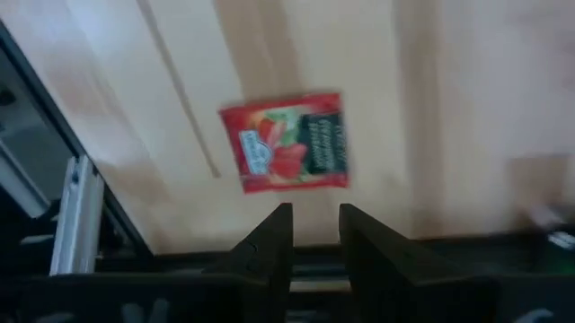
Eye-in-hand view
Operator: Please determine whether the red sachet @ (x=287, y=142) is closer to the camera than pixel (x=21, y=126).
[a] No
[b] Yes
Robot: [b]
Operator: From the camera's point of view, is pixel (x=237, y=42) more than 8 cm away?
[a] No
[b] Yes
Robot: [b]
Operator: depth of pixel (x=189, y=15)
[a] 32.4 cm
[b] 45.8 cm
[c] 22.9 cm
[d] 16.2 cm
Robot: [d]
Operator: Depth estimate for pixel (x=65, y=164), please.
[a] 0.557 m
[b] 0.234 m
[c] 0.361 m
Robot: [b]
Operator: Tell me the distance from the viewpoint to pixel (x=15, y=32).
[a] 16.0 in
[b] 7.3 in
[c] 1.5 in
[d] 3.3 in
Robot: [b]
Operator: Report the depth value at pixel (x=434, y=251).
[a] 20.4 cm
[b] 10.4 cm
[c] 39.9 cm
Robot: [a]
